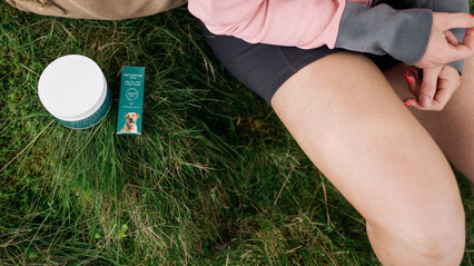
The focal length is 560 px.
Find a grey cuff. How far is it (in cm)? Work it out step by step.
Pixel: (385, 31)
Edges: (339, 26), (428, 36)
Size in the image = √((428 − 339)² + (36 − 26)²) = 90 px
True size ≈ 10.7 cm
Distance from the camera = focal length × true size ÷ size in the image = 560 × 10.7 ÷ 90 = 66.6 cm
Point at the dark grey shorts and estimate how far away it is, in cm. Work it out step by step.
Pixel: (279, 59)
Edges: (226, 68), (404, 6)
Size in the image = √((404 − 226)² + (68 − 6)²) = 188 px
True size ≈ 24.6 cm
Distance from the camera = focal length × true size ÷ size in the image = 560 × 24.6 ÷ 188 = 73.3 cm
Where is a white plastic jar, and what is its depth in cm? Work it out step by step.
Pixel: (75, 91)
Edges: (51, 62), (99, 121)
Size in the image = √((99 − 51)² + (121 − 62)²) = 76 px
True size ≈ 10.5 cm
Distance from the camera = focal length × true size ÷ size in the image = 560 × 10.5 ÷ 76 = 77.4 cm
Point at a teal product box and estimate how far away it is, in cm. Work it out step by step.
Pixel: (130, 101)
Edges: (128, 135), (134, 67)
Size in the image = √((134 − 128)² + (135 − 67)²) = 68 px
True size ≈ 10.1 cm
Distance from the camera = focal length × true size ÷ size in the image = 560 × 10.1 ÷ 68 = 83.2 cm
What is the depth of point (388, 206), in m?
0.671
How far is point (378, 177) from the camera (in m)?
0.666
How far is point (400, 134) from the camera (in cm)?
67.4
